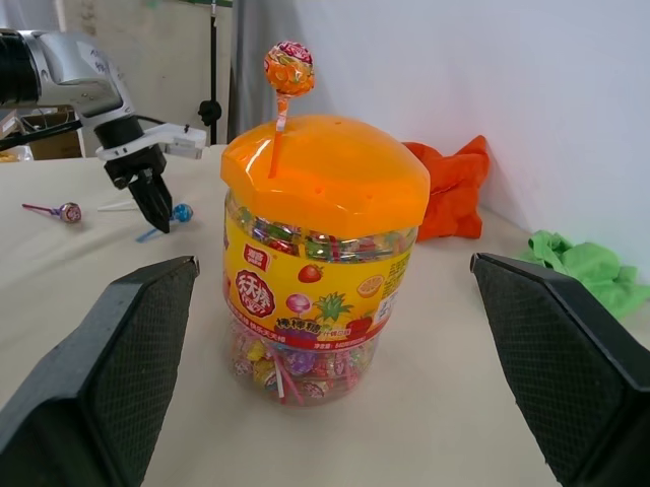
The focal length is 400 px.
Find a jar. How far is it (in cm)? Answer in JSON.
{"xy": [317, 254], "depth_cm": 25.3}
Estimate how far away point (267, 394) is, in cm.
33.7
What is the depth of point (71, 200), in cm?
53.9
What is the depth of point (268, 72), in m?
0.210
